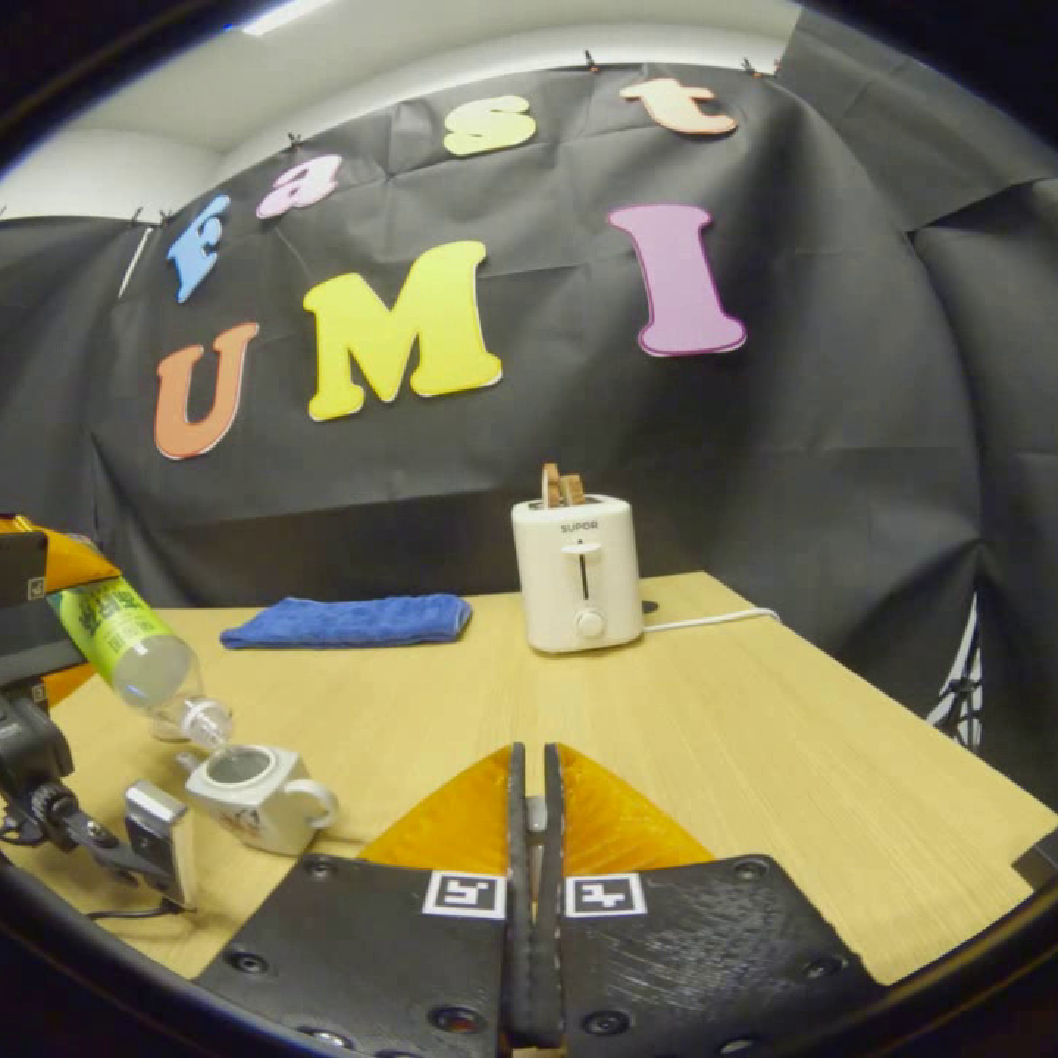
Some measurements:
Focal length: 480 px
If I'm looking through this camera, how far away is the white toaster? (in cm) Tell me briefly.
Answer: Roughly 49.2 cm.
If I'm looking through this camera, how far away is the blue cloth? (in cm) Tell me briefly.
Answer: Roughly 64.0 cm.
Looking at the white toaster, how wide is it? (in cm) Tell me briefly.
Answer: About 12.1 cm across.
